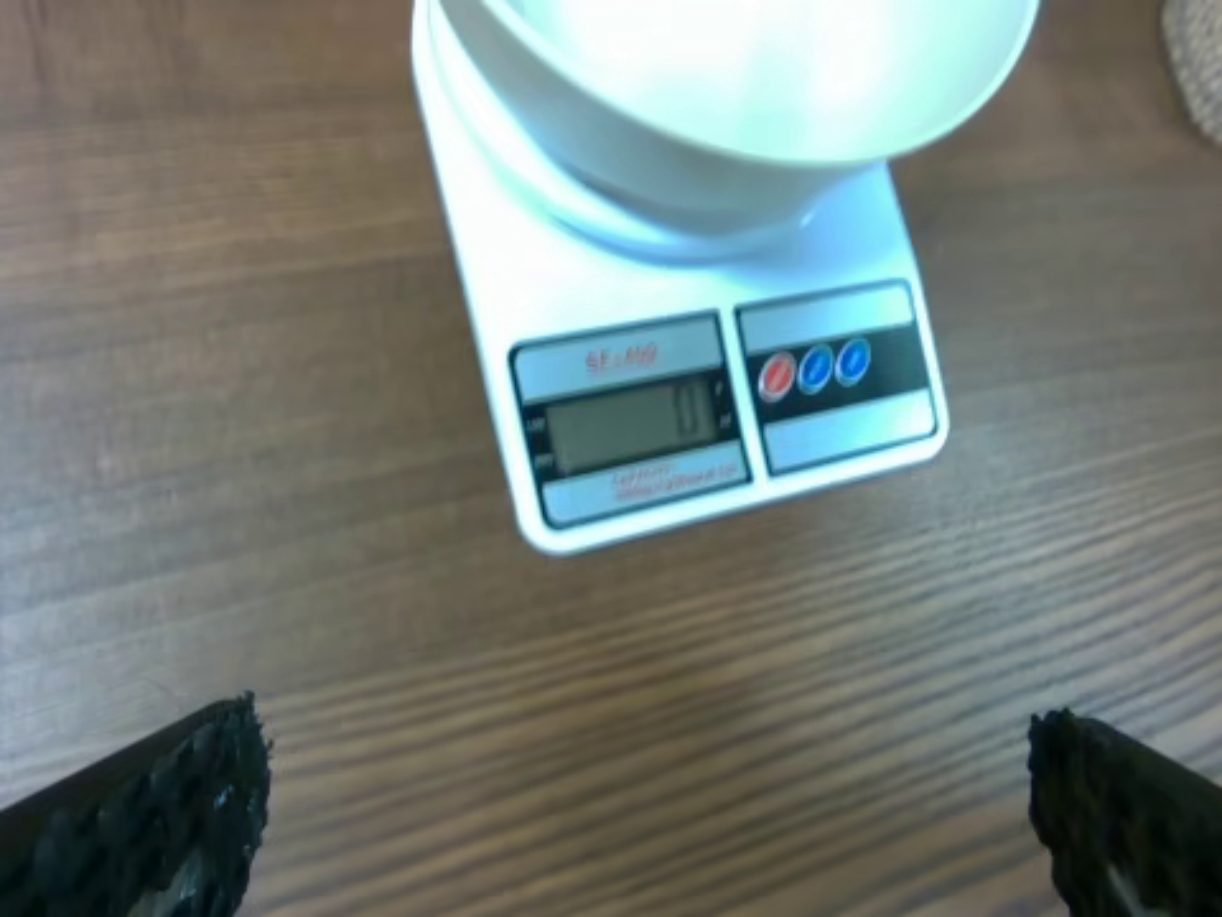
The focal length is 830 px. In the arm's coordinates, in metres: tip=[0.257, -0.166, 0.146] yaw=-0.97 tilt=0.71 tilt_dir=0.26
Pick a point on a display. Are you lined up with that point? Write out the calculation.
Display: pixel (612, 429)
Spot straight below the gripper: (517, 677)
Offset right in the picture ~ 0.023 m
Offset up in the picture ~ 0.073 m
Picture right, in the arm's axes = (cos(yaw), sin(yaw)) = (cos(-0.97), sin(-0.97)) = (0.565, -0.825)
Picture up, in the arm's axes = (-sin(yaw), cos(yaw)) = (0.825, 0.565)
Move = offset right * picture right + offset up * picture up = 0.023 * (0.565, -0.825) + 0.073 * (0.825, 0.565) = (0.073, 0.022) m
Target = tip + move = (0.257, -0.166) + (0.073, 0.022) = (0.330, -0.144) m
Distance to move = sqrt(0.073**2 + 0.022**2) = 0.076 m
Lined up (within 0.02 m)? 0.076 >= 0.02, so no
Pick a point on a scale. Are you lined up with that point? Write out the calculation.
Scale: pixel (709, 365)
Spot straight below the gripper: (517, 677)
Offset right in the picture ~ 0.053 m
Offset up in the picture ~ 0.095 m
Picture right, in the arm's axes = (cos(yaw), sin(yaw)) = (cos(-0.97), sin(-0.97)) = (0.565, -0.825)
Picture up, in the arm's axes = (-sin(yaw), cos(yaw)) = (0.825, 0.565)
Move = offset right * picture right + offset up * picture up = 0.053 * (0.565, -0.825) + 0.095 * (0.825, 0.565) = (0.108, 0.010) m
Target = tip + move = (0.257, -0.166) + (0.108, 0.010) = (0.365, -0.156) m
Distance to move = sqrt(0.108**2 + 0.010**2) = 0.108 m
Lined up (within 0.02 m)? 0.108 >= 0.02, so no
